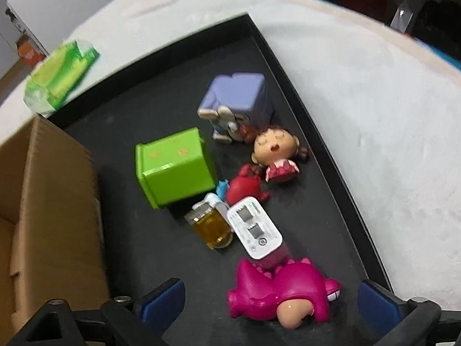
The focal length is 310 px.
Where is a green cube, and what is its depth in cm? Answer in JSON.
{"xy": [176, 168], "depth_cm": 19.5}
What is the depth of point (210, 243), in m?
0.20
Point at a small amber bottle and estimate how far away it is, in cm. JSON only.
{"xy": [210, 225], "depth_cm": 19.8}
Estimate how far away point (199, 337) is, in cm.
19.0
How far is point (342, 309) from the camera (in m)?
0.18
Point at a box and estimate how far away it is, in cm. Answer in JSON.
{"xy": [26, 244], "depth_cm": 13.7}
